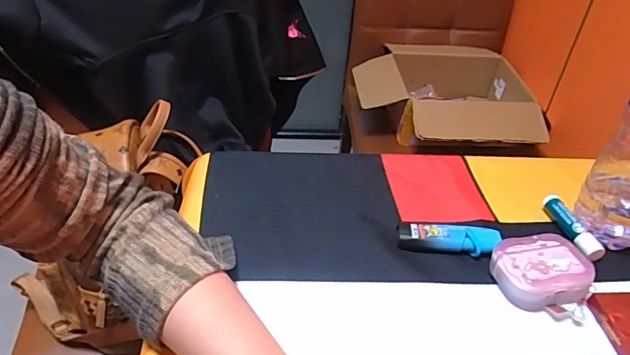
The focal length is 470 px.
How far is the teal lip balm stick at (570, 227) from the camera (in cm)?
40.8
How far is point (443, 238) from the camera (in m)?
0.379
